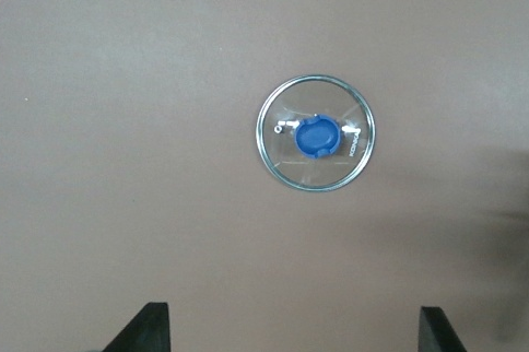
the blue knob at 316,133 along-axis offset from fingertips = 41.5 cm
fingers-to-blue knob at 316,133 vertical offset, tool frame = 7.6 cm up
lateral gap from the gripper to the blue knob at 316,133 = 0.3 cm right
